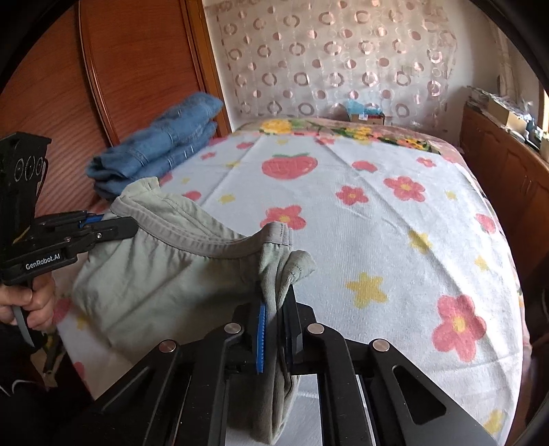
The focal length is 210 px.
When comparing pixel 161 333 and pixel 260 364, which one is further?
pixel 161 333

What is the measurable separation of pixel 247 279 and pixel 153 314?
3.29 inches

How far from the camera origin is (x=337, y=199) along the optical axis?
8.82 inches

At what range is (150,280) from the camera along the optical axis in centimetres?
15.4

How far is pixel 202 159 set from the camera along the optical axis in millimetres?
384

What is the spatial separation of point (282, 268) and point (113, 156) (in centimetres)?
36.3

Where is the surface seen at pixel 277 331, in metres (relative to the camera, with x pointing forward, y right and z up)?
(0.092, 0.002, -0.044)

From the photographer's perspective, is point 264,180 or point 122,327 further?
point 264,180

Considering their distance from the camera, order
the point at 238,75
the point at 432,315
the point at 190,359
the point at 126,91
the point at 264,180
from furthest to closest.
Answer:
the point at 238,75
the point at 126,91
the point at 264,180
the point at 432,315
the point at 190,359

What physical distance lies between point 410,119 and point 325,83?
0.836 m

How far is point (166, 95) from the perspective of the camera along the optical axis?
2.752 feet

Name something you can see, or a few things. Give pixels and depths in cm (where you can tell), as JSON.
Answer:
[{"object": "white cover", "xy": [377, 219], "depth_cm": 19.0}, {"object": "wooden headboard", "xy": [130, 69]}]

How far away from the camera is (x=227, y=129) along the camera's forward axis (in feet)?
6.478

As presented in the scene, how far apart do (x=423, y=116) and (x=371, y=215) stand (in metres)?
2.010

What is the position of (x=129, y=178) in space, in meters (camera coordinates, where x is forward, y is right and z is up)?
(0.288, -0.238, 0.096)

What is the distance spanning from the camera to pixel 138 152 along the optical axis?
289 millimetres

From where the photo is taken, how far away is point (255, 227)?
21.0 centimetres

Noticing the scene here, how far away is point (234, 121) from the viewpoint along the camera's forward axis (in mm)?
2084
